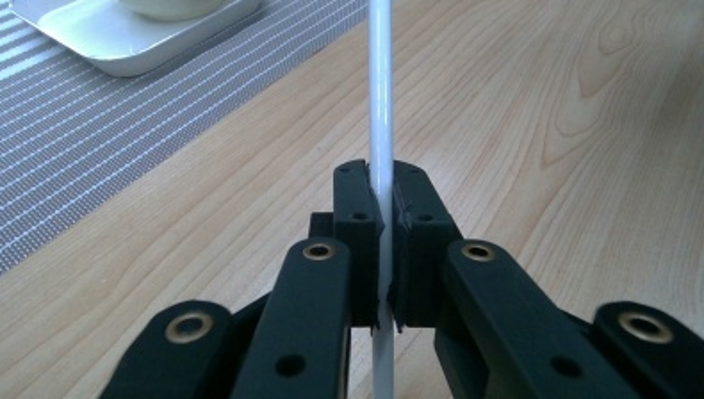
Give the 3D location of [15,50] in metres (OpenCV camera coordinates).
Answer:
(-0.246, -0.109, 0.280)

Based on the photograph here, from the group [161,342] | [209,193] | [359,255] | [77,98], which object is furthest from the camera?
[77,98]

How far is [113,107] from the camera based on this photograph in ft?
0.787

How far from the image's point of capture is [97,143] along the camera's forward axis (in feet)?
0.724

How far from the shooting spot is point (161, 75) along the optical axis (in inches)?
10.23

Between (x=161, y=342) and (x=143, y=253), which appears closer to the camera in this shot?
(x=161, y=342)

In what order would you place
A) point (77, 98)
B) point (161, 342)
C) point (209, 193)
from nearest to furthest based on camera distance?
point (161, 342)
point (209, 193)
point (77, 98)

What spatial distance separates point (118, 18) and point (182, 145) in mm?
162

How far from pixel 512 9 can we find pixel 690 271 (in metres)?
0.233

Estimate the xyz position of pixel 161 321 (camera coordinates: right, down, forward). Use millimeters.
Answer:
(-30, 19, 60)

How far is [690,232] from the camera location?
7.12 inches

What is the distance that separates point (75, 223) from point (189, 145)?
69mm

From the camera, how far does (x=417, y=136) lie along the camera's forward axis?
0.222 metres

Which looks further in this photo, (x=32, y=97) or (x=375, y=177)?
(x=32, y=97)

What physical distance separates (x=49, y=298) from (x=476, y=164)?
0.694 feet

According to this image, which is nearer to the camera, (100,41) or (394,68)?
(394,68)

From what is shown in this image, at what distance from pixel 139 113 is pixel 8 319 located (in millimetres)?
130

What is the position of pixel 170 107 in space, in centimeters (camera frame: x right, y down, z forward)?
(-11.3, -5.7, 23.9)

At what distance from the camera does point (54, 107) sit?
241 mm

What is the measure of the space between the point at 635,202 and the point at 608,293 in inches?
2.27

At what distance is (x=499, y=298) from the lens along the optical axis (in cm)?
6.4

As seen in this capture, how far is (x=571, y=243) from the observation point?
0.178 meters

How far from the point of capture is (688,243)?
17.7 cm
